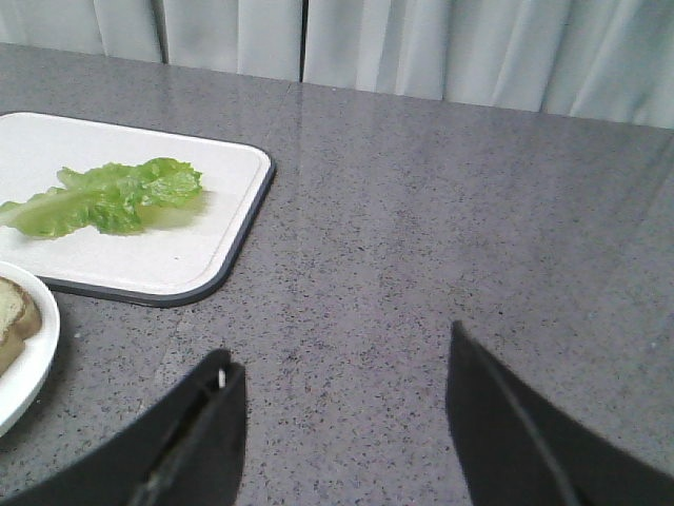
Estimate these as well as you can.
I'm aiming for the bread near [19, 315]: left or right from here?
left
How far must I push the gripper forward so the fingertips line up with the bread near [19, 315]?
about 0.197 metres
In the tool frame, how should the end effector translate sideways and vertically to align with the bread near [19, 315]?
left by 0.205 metres / down by 0.091 metres
